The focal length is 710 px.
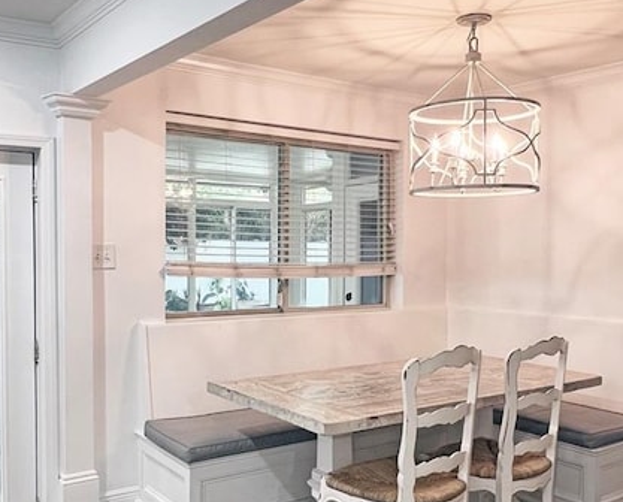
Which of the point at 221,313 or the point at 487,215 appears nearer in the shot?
the point at 221,313

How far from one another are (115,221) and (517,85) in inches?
99.9

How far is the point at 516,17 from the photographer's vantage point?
303 cm

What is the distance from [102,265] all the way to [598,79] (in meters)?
2.86

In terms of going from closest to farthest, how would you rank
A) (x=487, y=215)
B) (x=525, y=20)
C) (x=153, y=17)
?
(x=153, y=17), (x=525, y=20), (x=487, y=215)

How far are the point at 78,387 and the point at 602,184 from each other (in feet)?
9.80

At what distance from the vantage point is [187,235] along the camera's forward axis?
374 centimetres

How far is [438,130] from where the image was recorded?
15.8 ft

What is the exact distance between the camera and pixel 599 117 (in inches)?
159

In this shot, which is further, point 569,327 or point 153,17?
point 569,327

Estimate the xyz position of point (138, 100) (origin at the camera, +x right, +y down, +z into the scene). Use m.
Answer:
(-0.85, -0.74, 3.50)

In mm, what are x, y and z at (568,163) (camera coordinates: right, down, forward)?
(1497, -508, 4183)

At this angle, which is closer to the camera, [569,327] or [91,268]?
[91,268]

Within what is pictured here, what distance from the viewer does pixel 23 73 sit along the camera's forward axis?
3.18 metres

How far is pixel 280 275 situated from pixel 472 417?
166cm

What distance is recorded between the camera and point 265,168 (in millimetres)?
4045

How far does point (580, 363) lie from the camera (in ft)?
13.3

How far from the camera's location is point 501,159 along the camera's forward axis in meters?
2.89

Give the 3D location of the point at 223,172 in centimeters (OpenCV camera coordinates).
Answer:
(-48, -43, 387)

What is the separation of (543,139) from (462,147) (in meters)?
1.54

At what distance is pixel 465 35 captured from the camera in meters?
3.28

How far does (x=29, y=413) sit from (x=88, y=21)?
1.78 metres

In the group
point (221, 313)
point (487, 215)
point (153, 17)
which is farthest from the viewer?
point (487, 215)
